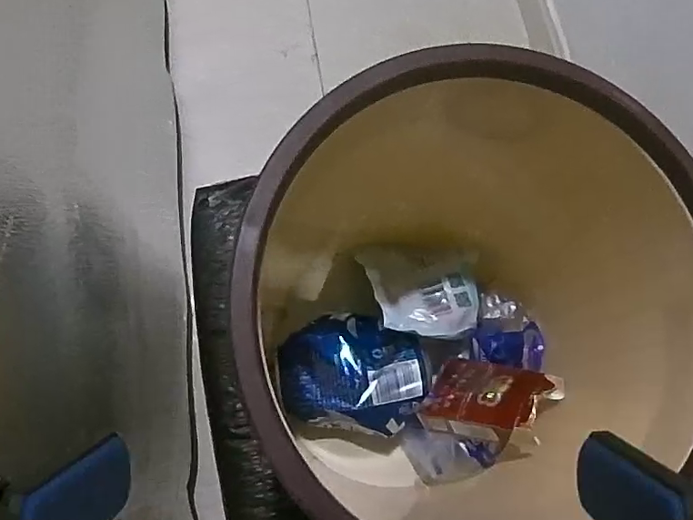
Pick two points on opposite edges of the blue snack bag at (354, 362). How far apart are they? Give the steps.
Physical span ≈ 8.2 cm
Edges: (344, 429), (361, 316)
Apparent span = √((361 − 344)² + (429 − 316)²) = 114 px
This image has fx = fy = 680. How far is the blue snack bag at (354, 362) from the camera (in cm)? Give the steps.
Distance from the camera = focal length × physical span ÷ apparent span = 680 × 8.2 ÷ 114 = 48.9 cm
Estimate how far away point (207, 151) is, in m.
0.814
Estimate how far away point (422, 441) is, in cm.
47.5
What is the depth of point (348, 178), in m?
0.349
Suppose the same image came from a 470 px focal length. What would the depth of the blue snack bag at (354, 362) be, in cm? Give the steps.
Distance from the camera = focal length × physical span ÷ apparent span = 470 × 8.2 ÷ 114 = 33.8 cm
